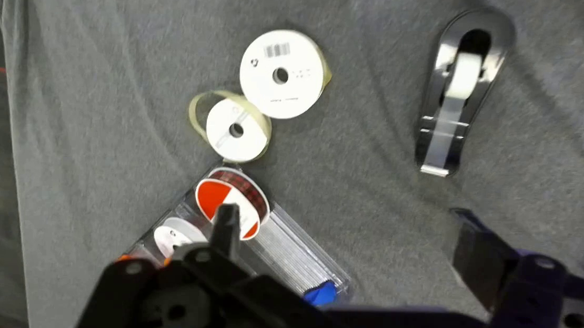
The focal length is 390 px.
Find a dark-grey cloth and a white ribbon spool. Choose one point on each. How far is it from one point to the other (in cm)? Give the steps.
Dark-grey cloth: pixel (116, 52), depth ≈ 52.5 cm
White ribbon spool: pixel (286, 74), depth ≈ 46.6 cm
Gap in the image plane ≈ 23.4 cm
Depth gap = 52.5 − 46.6 = 5.9 cm
Distance = √(gap in the image plane² + depth gap²) = √(23.4² + 5.9²) = 24.1 cm
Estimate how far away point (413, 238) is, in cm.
49.4
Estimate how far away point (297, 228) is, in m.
0.532
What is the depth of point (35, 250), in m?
0.702
